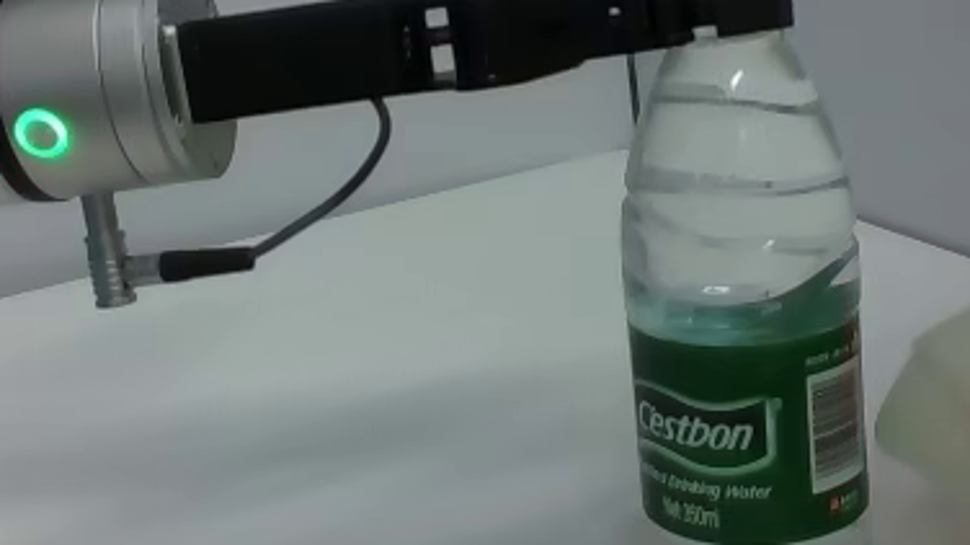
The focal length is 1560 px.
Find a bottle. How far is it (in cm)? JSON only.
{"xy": [741, 254], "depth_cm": 37.9}
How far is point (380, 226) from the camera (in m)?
0.833
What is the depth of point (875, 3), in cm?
68.9
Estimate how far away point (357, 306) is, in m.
0.712
